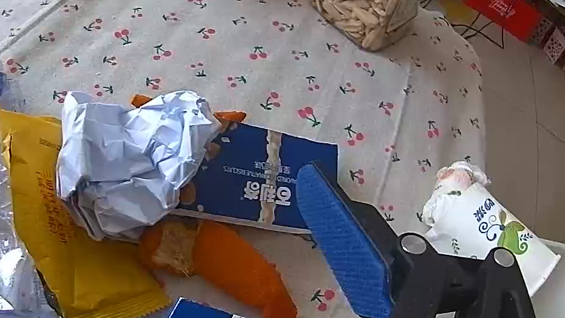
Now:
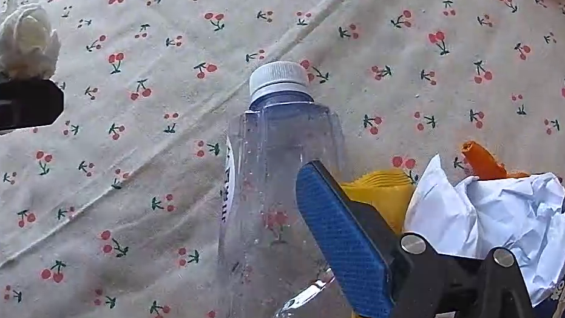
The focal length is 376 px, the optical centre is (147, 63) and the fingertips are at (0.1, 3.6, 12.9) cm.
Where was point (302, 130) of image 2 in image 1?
out of view
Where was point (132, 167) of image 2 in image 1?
out of view
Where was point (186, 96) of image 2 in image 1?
out of view
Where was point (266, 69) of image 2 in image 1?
out of view
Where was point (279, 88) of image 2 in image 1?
out of view
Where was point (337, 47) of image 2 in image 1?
[37, 48]
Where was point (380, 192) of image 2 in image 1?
[42, 125]
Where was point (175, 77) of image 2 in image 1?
out of view
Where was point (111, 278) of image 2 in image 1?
out of view
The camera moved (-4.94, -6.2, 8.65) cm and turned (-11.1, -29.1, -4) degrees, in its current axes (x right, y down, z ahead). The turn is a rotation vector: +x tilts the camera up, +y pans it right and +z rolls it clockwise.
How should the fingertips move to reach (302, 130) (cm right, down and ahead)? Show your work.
Same point in image 1: out of view, so can't triangulate
Depth by eye ≈ 15.7 cm
Right of the camera ≈ 7.0 cm
Down from the camera ≈ 3.0 cm
Offset = (right, down, depth) − fingertips = (7.0, 3.0, 15.7) − (0.1, 3.6, 12.9) = (6.9, -0.6, 2.8) cm
Would the fingertips close on that exact spot? no
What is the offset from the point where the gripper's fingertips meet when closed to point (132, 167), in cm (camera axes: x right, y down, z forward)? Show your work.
Same point in image 1: out of view, so can't triangulate
Depth by eye ≈ 21.6 cm
Right of the camera = (x − centre x) × depth / focal length = (132 − 147) × 21.6 / 376 = -0.9 cm
Down from the camera = (y − centre y) × depth / focal length = (167 − 63) × 21.6 / 376 = 6.0 cm
Offset = (right, down, depth) − fingertips = (-0.9, 6.0, 21.6) − (0.1, 3.6, 12.9) = (-1.0, 2.4, 8.7) cm
Would the fingertips close on that exact spot? no
